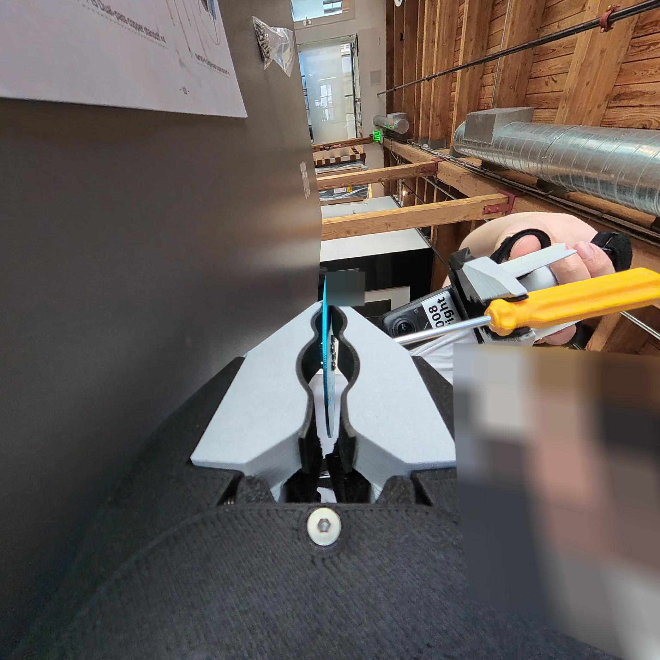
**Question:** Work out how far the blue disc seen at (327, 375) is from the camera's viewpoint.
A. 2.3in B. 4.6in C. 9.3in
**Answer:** B

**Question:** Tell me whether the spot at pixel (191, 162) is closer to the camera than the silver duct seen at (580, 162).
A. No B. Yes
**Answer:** B

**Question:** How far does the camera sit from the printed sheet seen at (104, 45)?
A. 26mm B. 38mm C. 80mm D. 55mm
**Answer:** C

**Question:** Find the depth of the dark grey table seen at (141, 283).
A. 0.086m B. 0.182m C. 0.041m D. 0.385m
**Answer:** A

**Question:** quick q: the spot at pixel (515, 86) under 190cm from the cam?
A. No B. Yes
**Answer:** A

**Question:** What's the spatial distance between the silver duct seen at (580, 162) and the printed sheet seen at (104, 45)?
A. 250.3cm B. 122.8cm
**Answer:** A

